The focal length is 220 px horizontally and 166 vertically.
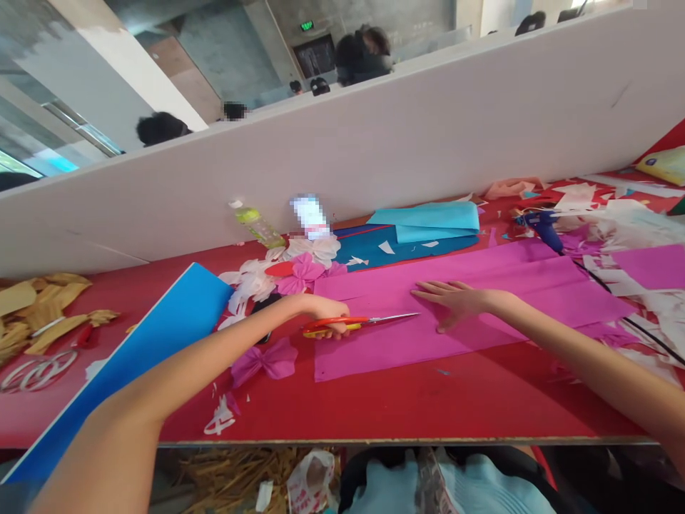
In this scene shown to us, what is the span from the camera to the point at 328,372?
371 mm

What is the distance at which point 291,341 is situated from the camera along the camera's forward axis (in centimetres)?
44.3

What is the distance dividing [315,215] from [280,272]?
22.2cm

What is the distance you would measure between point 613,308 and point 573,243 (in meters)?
0.186

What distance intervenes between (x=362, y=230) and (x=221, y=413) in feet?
1.847

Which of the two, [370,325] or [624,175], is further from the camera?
[624,175]

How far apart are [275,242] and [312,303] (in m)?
0.437

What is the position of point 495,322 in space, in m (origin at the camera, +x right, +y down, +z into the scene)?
(0.250, 0.142, 0.343)

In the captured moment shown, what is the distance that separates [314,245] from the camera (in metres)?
0.624

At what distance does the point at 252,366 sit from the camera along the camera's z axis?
42.6 centimetres

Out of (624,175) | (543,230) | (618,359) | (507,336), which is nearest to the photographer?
(618,359)

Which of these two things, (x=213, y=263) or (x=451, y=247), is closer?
(x=451, y=247)

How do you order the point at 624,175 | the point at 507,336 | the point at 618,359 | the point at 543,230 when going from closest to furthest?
the point at 618,359 < the point at 507,336 < the point at 543,230 < the point at 624,175

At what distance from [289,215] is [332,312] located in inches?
17.75

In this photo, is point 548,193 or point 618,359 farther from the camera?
point 548,193

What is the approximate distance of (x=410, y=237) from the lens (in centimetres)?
55.6

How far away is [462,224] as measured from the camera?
519 millimetres

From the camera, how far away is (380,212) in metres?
0.635

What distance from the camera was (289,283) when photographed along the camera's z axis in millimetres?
551

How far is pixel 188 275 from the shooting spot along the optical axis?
0.496 metres

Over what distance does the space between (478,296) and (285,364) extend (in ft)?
1.191

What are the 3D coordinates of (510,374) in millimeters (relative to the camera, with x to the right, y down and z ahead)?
(228, 211, 281)

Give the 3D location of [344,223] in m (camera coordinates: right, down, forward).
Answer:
(0.008, -0.132, 0.662)
